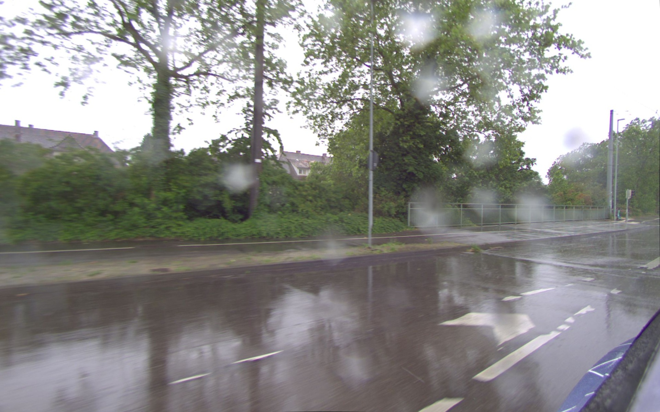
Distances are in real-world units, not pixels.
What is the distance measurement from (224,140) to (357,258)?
10.1 metres

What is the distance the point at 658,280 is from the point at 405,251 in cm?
543

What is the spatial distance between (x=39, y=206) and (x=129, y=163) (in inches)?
121

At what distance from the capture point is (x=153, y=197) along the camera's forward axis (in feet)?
38.4

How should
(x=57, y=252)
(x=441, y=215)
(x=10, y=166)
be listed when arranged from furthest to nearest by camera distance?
(x=441, y=215)
(x=10, y=166)
(x=57, y=252)

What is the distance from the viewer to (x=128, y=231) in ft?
35.9

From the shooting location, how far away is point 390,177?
18.0 m

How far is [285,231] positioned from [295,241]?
24.1 inches

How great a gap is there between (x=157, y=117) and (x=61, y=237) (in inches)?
181

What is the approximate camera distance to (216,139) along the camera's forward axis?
16.3 m

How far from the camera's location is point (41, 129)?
45553mm

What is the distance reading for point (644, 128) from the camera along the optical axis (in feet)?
143

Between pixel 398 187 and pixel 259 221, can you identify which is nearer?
pixel 259 221

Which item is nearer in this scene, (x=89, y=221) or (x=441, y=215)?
(x=89, y=221)

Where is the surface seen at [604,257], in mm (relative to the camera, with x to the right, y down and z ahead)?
(8227, 1576, 10057)

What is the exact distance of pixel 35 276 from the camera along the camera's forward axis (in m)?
6.16

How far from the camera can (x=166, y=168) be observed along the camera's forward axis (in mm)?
12096

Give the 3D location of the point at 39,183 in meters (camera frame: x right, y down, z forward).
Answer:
(-8.38, -0.54, 10.00)

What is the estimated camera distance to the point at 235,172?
15.0m

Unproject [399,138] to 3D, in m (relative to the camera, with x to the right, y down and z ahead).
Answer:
(3.80, -3.16, 17.48)

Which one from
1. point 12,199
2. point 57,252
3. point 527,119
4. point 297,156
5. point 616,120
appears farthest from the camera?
point 297,156

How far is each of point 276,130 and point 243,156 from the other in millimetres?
3805

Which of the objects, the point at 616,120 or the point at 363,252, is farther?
the point at 616,120
